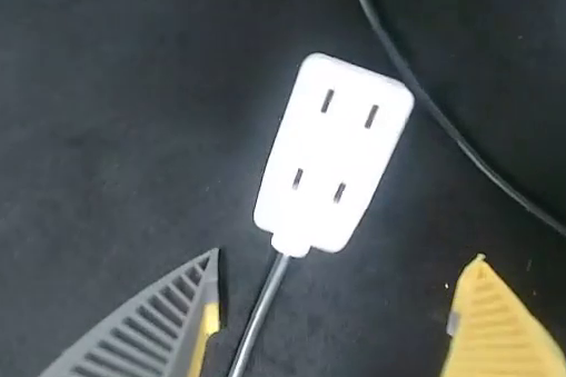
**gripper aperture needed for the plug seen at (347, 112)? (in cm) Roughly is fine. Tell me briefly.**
In reality, the plug seen at (347, 112) is 3 cm wide.

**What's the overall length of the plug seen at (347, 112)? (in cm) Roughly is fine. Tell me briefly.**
From one end to the other, the plug seen at (347, 112) is roughly 6 cm.

